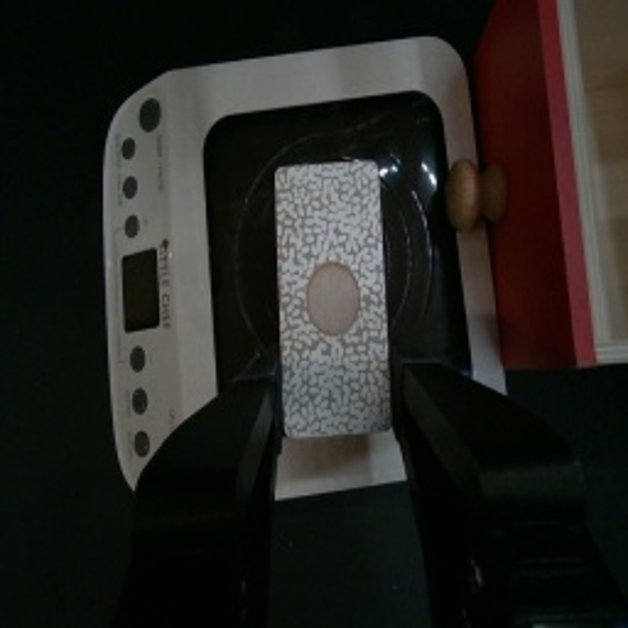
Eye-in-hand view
Checking: how far is the white appliance at 175,273 from the round wooden knob at 467,195? Give it in millimetres. Tell me briefly. Roughly 132 mm in a straight line.
Checking: how far is the spot at pixel 99,52 from the spot at pixel 77,101? Give it in millimetres. Tell me briefly. Roughly 24 mm in a straight line.
Checking: how far is the spot at pixel 104,553 from the spot at pixel 347,558? Give it in millimetres. Tell me briefly. Roughly 115 mm in a straight line.
Checking: how far is the spot at pixel 101,381 from the spot at pixel 327,538? Give it in millimetres. Tell me briefly. Roughly 123 mm in a straight line.
